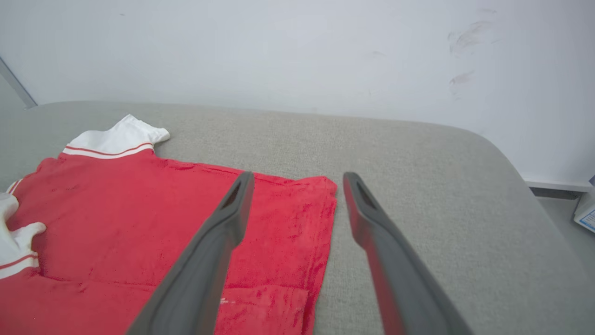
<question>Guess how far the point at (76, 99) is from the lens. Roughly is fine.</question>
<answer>80cm</answer>
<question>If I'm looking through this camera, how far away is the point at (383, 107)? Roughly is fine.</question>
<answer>61cm</answer>
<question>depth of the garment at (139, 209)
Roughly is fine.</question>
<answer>28cm</answer>
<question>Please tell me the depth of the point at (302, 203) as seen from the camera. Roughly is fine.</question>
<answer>27cm</answer>
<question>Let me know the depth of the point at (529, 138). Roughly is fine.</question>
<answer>58cm</answer>
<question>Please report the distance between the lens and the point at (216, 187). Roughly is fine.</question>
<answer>30cm</answer>
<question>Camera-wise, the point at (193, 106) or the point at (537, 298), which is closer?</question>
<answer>The point at (537, 298)</answer>
